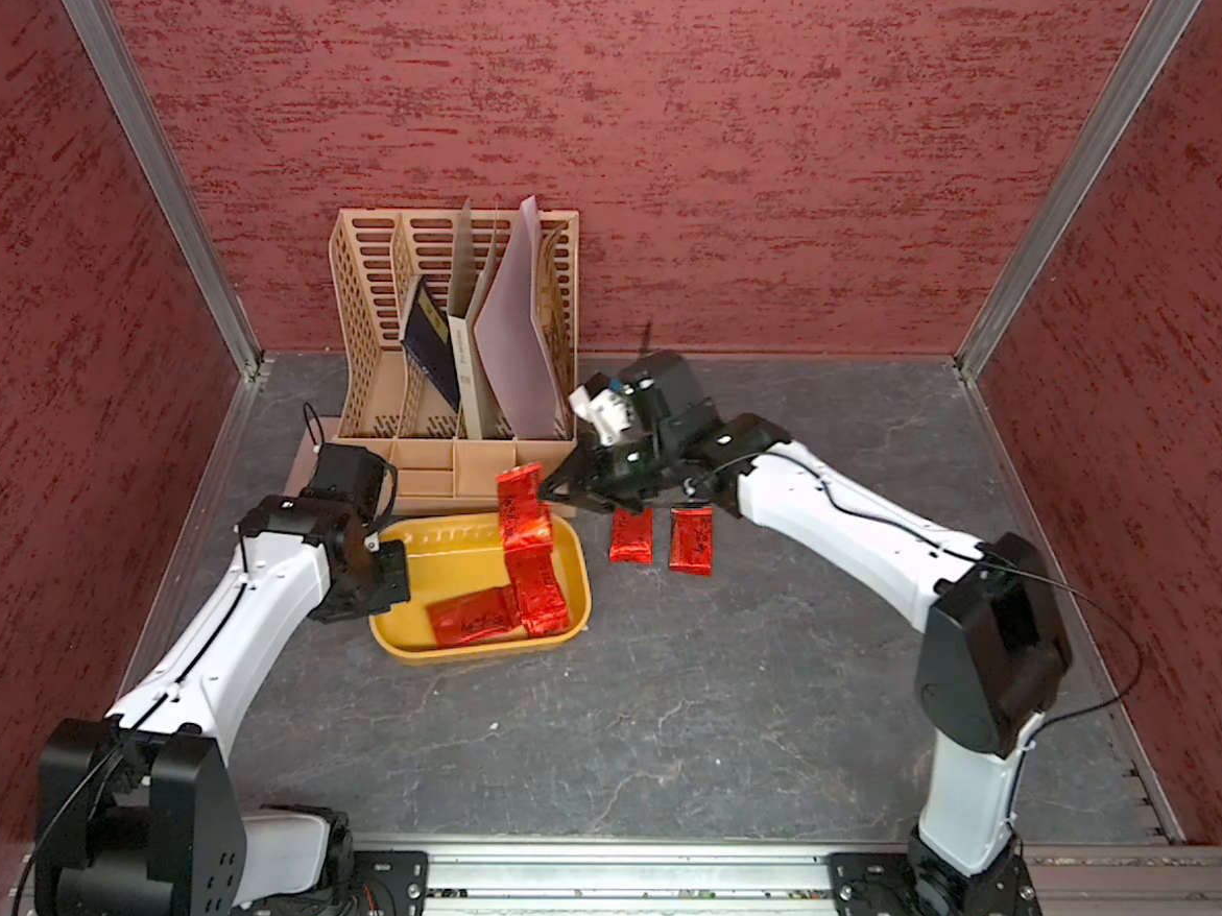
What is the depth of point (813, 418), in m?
1.16
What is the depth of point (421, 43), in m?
0.88
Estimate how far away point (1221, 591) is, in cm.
79.3
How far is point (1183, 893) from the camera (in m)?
0.77
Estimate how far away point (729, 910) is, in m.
0.75
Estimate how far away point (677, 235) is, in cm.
109.3
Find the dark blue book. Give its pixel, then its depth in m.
(428, 336), 1.016 m
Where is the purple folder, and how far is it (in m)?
(510, 336), 0.967 m
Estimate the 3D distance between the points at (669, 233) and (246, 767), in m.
0.86
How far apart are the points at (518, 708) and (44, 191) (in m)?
0.76
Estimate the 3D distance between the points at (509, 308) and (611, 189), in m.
0.23
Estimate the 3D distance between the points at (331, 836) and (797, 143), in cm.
93.9
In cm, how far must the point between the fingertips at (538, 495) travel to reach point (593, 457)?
10.5
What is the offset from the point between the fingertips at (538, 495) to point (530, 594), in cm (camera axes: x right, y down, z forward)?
-1.3, 12.3, 6.7
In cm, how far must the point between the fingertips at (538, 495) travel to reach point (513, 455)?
18.1
